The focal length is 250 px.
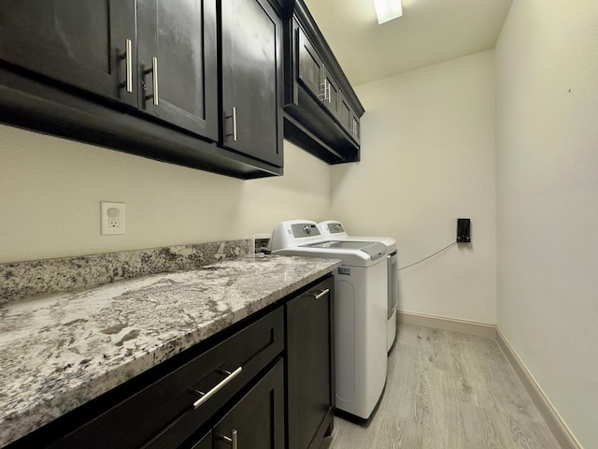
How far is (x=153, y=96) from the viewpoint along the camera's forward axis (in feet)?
2.43

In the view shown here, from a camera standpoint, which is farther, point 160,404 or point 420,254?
point 420,254

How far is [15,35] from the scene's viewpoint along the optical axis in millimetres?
504

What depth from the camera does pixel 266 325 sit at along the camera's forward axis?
2.45 ft

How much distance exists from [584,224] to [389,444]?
133 centimetres

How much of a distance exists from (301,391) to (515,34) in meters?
2.68

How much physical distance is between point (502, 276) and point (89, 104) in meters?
2.84

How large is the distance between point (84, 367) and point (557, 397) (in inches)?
76.2

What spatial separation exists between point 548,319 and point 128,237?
208 centimetres

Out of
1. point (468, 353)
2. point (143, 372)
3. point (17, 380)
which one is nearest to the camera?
point (17, 380)

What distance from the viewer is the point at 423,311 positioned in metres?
2.62

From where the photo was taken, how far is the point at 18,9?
508mm

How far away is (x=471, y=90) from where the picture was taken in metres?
2.42

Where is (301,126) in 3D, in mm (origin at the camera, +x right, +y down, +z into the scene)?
(18, -767, 1976)

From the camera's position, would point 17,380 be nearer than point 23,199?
Yes

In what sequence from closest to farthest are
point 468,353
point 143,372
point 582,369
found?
point 143,372 < point 582,369 < point 468,353

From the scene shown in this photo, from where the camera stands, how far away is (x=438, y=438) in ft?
4.16

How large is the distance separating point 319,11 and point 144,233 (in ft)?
6.56

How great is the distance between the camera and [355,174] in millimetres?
2967

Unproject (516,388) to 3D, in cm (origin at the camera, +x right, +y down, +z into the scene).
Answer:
(140, 106, 162)

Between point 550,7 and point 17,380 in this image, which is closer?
point 17,380

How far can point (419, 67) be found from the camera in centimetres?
261

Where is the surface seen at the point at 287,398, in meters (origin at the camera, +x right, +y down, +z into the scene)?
(-0.04, 0.58, 0.84)
